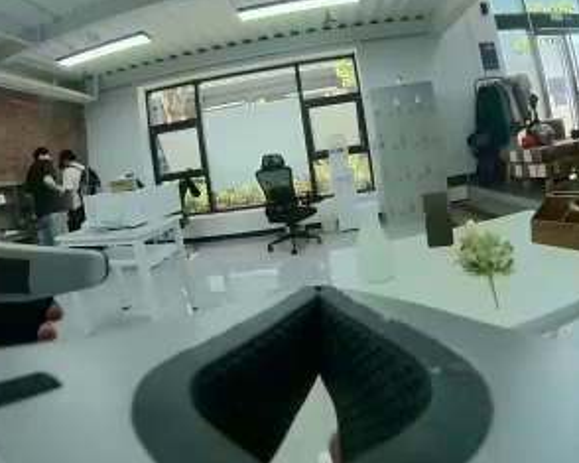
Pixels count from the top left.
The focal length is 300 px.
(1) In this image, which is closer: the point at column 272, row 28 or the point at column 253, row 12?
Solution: The point at column 253, row 12
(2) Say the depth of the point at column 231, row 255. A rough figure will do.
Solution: Around 3.7 metres
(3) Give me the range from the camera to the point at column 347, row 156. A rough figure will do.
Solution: Around 3.7 metres
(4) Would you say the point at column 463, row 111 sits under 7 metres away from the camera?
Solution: Yes
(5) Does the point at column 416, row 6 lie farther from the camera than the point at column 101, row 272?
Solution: Yes
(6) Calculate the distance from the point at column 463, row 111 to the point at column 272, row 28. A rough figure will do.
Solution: Around 3.0 metres
